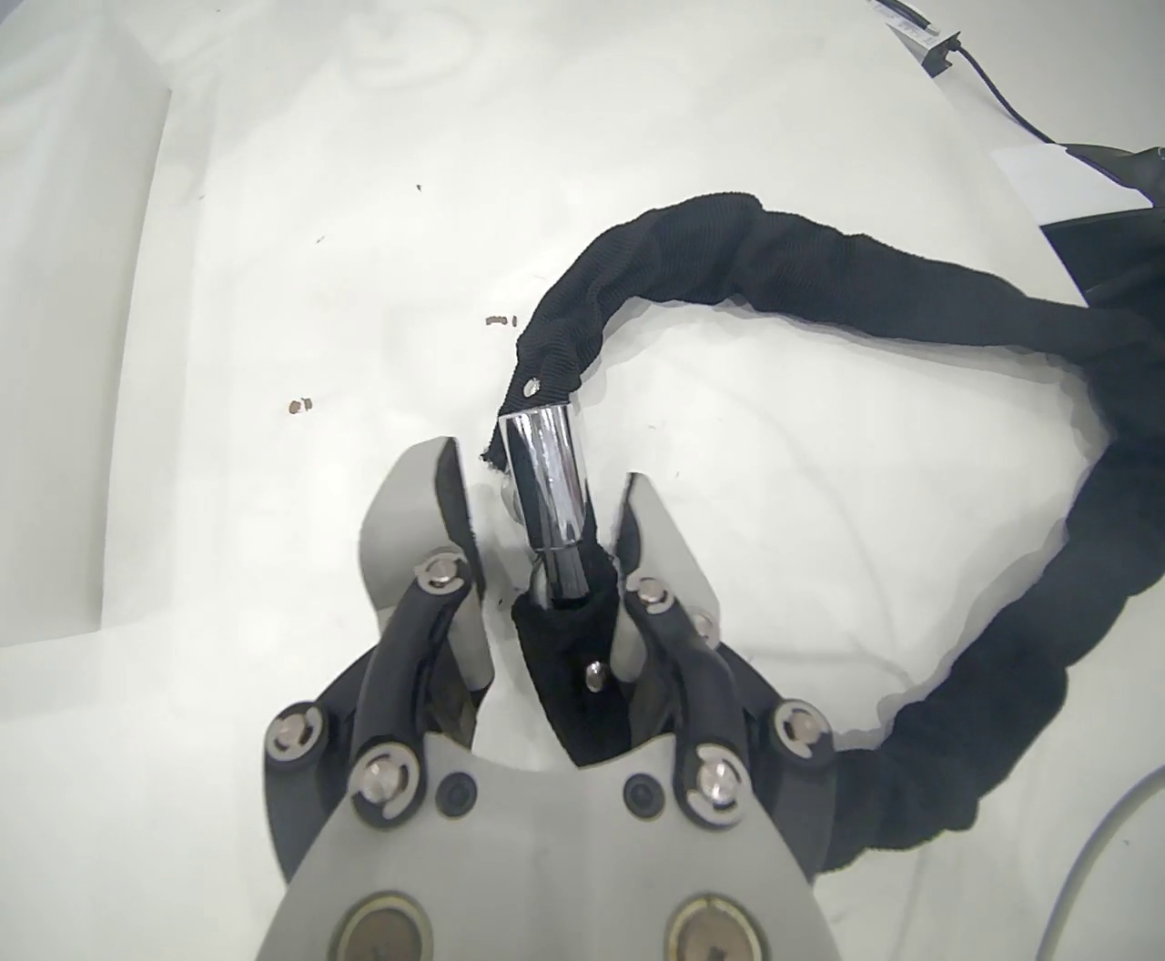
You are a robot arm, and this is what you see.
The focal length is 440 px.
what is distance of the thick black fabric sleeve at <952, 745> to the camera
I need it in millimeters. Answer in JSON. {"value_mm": 97}
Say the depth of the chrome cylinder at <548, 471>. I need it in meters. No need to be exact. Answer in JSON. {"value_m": 0.11}
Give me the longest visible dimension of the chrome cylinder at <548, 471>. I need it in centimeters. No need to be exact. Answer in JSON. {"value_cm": 5}
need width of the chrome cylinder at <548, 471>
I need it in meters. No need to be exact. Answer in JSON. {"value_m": 0.02}
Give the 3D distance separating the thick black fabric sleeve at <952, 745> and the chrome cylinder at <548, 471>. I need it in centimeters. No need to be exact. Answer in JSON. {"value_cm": 12}
